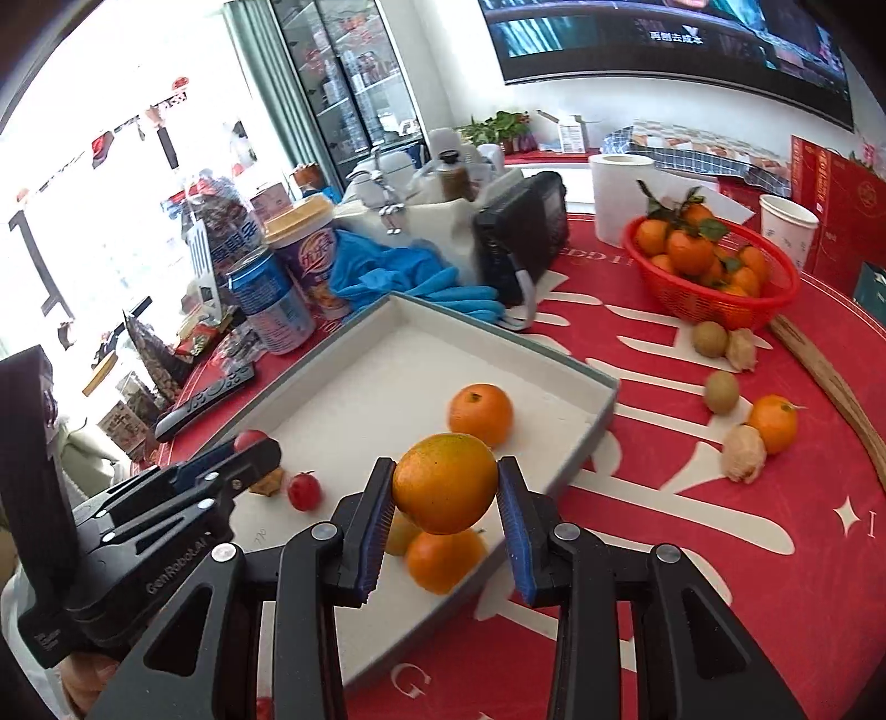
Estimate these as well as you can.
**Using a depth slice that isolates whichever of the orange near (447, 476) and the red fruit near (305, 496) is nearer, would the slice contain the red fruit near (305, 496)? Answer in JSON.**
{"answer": "no"}

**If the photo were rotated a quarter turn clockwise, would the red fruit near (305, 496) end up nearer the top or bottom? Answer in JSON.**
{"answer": "top"}

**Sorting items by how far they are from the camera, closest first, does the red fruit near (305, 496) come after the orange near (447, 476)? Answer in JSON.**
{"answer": "yes"}

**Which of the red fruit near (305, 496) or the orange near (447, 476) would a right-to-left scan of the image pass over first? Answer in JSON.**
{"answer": "the orange"}

